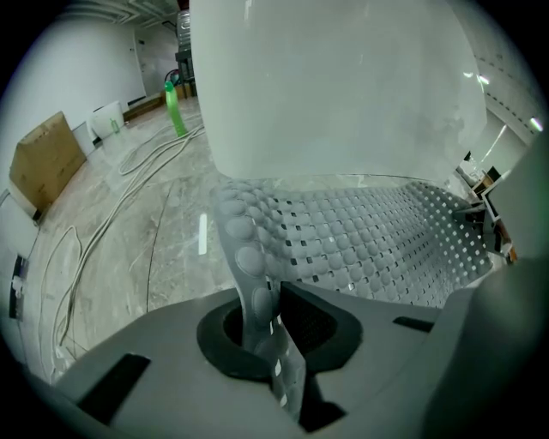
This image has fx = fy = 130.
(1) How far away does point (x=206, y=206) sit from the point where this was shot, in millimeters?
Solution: 226 millimeters
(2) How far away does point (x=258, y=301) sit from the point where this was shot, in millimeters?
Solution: 80 millimeters
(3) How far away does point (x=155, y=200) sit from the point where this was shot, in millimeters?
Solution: 227 millimeters
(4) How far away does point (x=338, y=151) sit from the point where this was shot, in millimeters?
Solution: 258 millimeters
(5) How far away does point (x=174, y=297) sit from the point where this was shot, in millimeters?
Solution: 137 millimeters
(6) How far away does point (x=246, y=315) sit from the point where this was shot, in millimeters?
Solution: 73 millimeters
